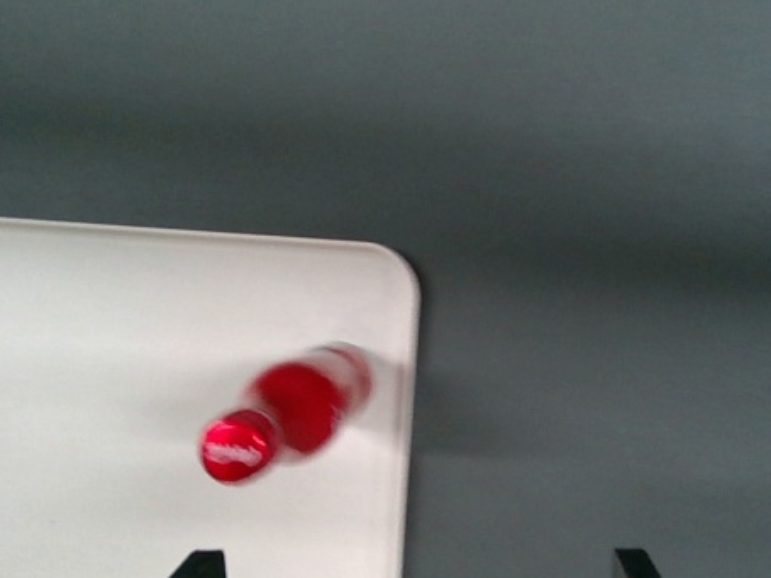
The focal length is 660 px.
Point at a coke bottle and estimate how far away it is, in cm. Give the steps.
Position in the image: (288, 412)
Endpoints: (264, 372), (306, 455)
Apparent size = √((306 − 264)² + (455 − 372)²) = 93 px
Actual size ≈ 4.4 cm
Distance = focal length × actual size / apparent size = 660 × 4.4 / 93 = 31.2 cm
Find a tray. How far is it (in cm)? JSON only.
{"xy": [73, 355], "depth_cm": 44.2}
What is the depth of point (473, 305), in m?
0.440
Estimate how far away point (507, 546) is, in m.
0.452
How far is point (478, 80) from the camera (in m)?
0.430
